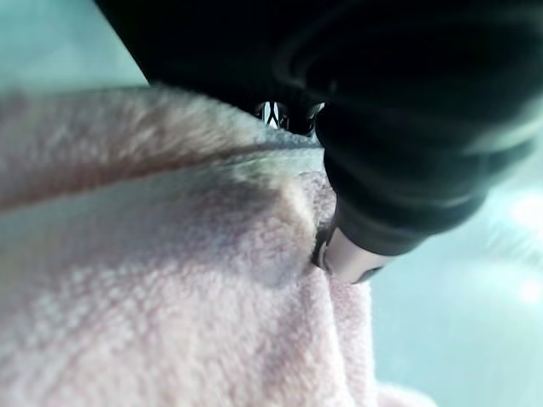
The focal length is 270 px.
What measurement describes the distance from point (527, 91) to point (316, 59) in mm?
37

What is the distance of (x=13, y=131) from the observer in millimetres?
96

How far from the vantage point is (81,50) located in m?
0.131

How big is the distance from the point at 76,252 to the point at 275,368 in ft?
0.251

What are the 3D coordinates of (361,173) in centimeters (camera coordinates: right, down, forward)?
(2.3, -0.7, 6.7)

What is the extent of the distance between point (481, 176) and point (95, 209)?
114 mm

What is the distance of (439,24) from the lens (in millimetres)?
41

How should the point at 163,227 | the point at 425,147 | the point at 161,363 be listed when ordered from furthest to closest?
the point at 163,227 > the point at 161,363 > the point at 425,147

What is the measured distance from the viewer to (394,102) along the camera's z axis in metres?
0.050

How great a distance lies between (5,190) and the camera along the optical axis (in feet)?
0.294

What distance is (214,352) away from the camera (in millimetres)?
88

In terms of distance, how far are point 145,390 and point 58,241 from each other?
0.053 metres

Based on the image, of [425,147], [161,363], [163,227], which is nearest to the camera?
[425,147]

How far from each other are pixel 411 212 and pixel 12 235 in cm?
11.5

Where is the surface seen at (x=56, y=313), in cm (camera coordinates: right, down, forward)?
(-5.7, 2.9, 7.0)

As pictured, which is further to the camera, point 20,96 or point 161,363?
point 20,96

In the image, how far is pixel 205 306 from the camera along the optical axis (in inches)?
3.66

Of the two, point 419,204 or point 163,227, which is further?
point 163,227

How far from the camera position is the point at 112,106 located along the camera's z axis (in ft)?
0.375

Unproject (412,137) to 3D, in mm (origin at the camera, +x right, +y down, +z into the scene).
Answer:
(28, -13, 53)

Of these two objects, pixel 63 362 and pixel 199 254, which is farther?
pixel 199 254

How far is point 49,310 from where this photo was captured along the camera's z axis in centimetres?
7.0

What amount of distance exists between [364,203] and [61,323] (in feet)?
0.284
